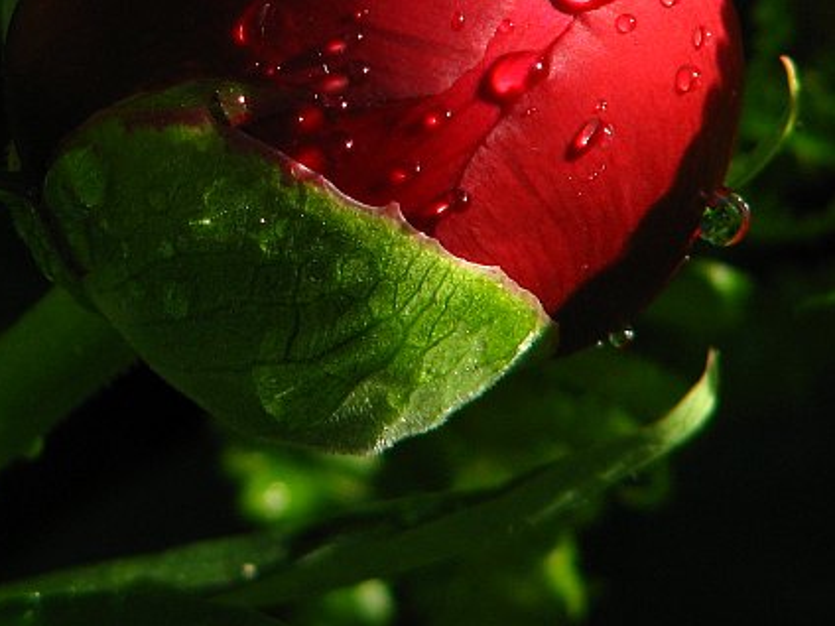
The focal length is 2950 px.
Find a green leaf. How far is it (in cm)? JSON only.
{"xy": [404, 524], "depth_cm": 17.6}
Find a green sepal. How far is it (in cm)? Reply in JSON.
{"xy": [274, 282], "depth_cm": 14.8}
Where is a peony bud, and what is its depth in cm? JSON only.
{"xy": [373, 67], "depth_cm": 14.3}
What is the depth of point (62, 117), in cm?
15.1
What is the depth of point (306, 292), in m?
0.15
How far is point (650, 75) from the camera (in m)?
0.14
